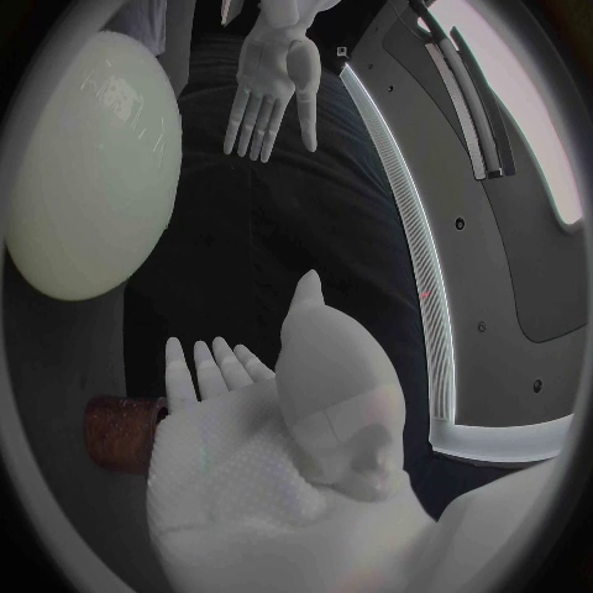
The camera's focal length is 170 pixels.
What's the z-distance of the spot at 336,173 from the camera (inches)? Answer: 39.9 inches
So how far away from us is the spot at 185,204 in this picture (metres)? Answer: 0.555 metres
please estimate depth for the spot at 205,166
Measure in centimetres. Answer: 61.4 centimetres
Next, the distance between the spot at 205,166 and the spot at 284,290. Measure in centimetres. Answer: 59.1 centimetres
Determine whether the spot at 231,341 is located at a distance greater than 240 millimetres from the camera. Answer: yes
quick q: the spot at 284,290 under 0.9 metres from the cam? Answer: yes
